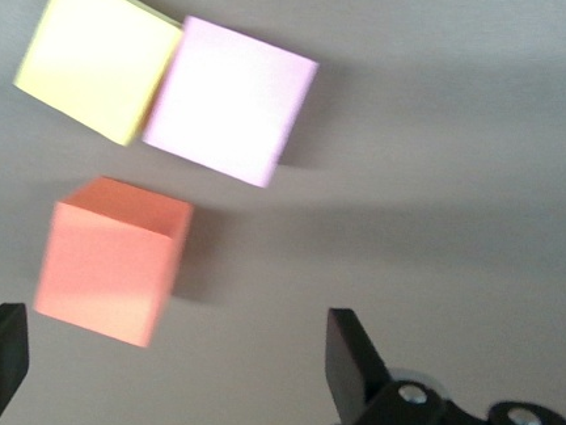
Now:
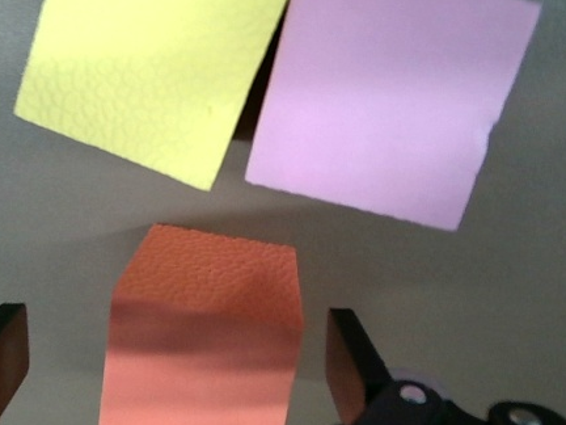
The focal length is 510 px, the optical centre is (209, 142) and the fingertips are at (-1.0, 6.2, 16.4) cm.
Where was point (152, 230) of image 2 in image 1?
[97, 179]
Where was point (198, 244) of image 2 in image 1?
[123, 190]
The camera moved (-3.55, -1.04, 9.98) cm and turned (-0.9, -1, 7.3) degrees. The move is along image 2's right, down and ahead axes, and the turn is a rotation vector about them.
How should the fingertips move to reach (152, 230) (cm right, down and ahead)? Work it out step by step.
In image 1: (97, 179)
Lens distortion: small
Without the rotation = (97, 179) rotated by (0.9, 1, -7.3) degrees = (111, 184)
Shift in y = 184 − 230 = -46 px
Pixels from centre = 184 − 142 = 42 px
Depth = (focal length × move down − pixels from centre × move ahead) ÷ shift = (510 × (-1.04) − 42 × 9.98) ÷ (-46) = (-530.4 − 419.16) ÷ (-46) = -949.56 ÷ (-46) = 20.6 cm
Right of the camera = (x − centre x) × depth ÷ focal length = (152 − 209) × 20.6 ÷ 510 = -2.3 cm
Down from the camera = (y − centre y) × depth ÷ focal length = (230 − 142) × 20.6 ÷ 510 = 3.6 cm
Offset = (right, down, depth) − fingertips = (-2.3, 3.6, 20.6) − (-1.0, 6.2, 16.4) = (-1.3, -2.6, 4.2) cm
If I closed now, would that point be between the fingertips? no
